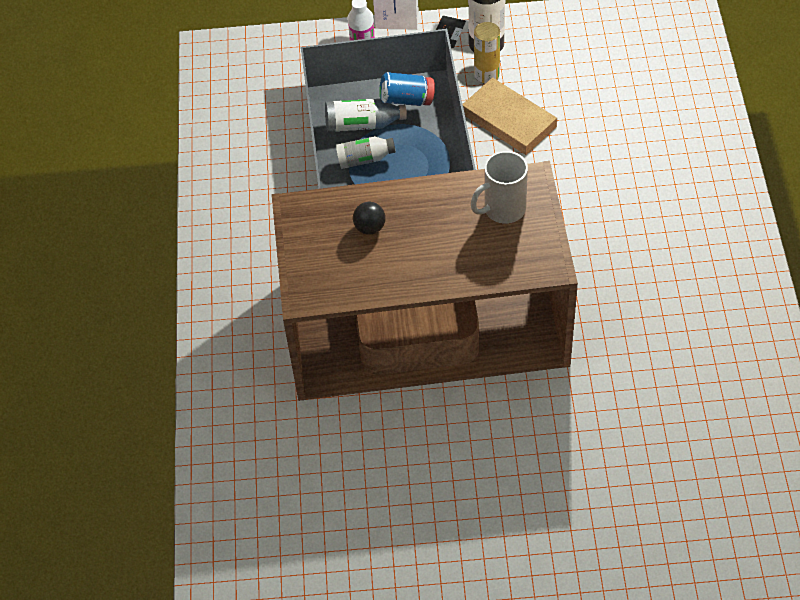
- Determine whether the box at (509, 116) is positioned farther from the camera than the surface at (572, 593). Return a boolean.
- true
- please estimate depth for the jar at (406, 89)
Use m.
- It's 3.08 m away.
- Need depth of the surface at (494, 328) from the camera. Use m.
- That's 2.86 m.
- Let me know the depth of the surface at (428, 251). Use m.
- I'd say 2.66 m.
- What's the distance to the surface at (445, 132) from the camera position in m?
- The depth is 3.15 m.
